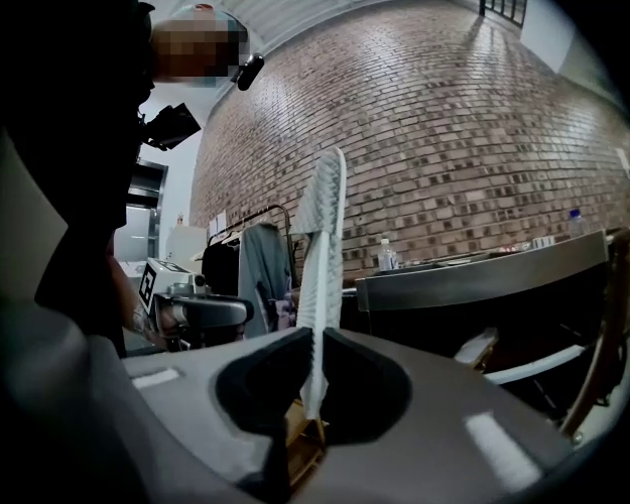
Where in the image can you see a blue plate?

not in the image

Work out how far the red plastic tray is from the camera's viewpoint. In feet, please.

no red plastic tray in view

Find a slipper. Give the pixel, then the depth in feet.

321,249, 0.4 feet

